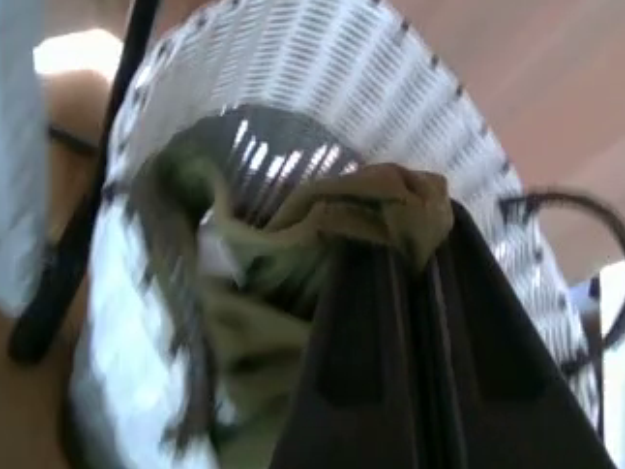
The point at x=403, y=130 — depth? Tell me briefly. The estimated depth of the point at x=403, y=130 from the camera is 23.4 inches.
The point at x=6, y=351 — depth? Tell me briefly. The estimated depth of the point at x=6, y=351 from the camera is 28.1 inches.
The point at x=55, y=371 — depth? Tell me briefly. The estimated depth of the point at x=55, y=371 from the camera is 28.5 inches.
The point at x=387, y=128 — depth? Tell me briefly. The estimated depth of the point at x=387, y=128 from the camera is 23.6 inches.
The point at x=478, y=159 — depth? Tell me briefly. The estimated depth of the point at x=478, y=159 from the camera is 21.4 inches.
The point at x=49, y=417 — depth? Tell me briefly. The estimated depth of the point at x=49, y=417 from the camera is 28.0 inches.
